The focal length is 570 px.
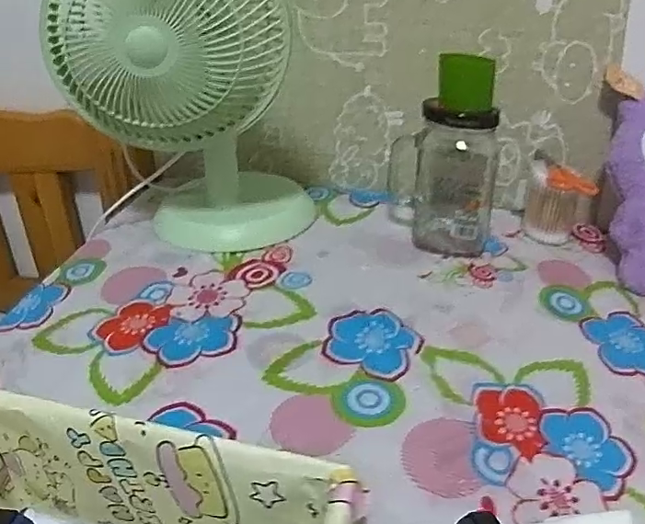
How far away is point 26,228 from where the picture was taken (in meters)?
0.778

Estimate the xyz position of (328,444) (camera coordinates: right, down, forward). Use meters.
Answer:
(0.005, 0.109, 0.329)

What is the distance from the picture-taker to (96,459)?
218mm

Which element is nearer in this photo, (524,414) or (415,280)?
(524,414)

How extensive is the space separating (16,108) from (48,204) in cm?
15.3

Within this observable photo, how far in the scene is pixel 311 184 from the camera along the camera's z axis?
0.692 m

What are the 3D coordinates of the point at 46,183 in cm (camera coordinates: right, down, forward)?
(-38.3, -12.4, 73.2)

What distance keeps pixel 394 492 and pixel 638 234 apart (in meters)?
0.362

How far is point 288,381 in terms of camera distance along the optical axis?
14.92 inches

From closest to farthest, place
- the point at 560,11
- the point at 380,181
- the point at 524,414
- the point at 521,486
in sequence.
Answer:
1. the point at 521,486
2. the point at 524,414
3. the point at 560,11
4. the point at 380,181

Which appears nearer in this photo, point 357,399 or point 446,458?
point 446,458

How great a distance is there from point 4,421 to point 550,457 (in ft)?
1.023

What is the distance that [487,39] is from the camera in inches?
22.17

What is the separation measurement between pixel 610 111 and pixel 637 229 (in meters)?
0.153

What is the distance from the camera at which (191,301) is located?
1.533 ft

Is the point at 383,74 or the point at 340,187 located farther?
the point at 340,187

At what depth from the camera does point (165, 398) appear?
36.2 cm

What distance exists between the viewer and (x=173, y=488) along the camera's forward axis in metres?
0.214

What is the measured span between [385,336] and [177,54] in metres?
0.268

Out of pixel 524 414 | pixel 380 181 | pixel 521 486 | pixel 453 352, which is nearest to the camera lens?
pixel 521 486

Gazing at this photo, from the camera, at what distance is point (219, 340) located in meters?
0.419

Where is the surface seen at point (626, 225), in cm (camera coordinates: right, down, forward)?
(29.8, -4.7, 50.0)

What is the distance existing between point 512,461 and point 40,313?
395 mm
